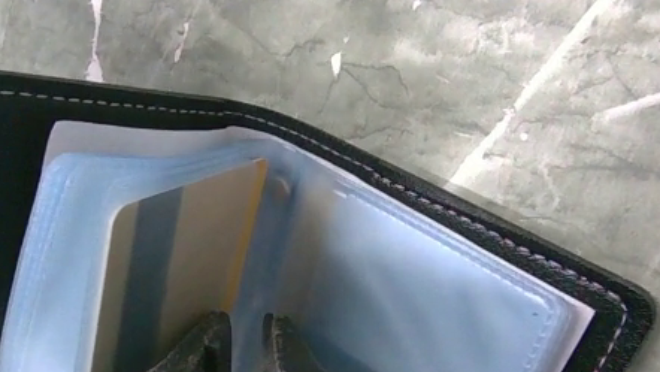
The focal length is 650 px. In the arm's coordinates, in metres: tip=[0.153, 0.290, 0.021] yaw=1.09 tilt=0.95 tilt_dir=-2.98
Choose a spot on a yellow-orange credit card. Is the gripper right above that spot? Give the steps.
Yellow-orange credit card: pixel (182, 269)
Going straight down, the gripper lands at: (246, 332)
Error right in the picture: about 0.000 m
Error up in the picture: about 0.017 m
Picture right, in the arm's axes = (cos(yaw), sin(yaw)) = (cos(1.09), sin(1.09)) = (0.462, 0.887)
Picture up, in the arm's axes = (-sin(yaw), cos(yaw)) = (-0.887, 0.462)
Move = error right * picture right + error up * picture up = 0.000 * (0.462, 0.887) + 0.017 * (-0.887, 0.462) = (-0.015, 0.008) m
Goal = tip + move = (0.153, 0.290) + (-0.015, 0.008) = (0.138, 0.298) m
Distance to move = sqrt((-0.015)^2 + 0.008^2) = 0.017 m
Lined up (within 0.02 m)? 0.017 < 0.02, so yes
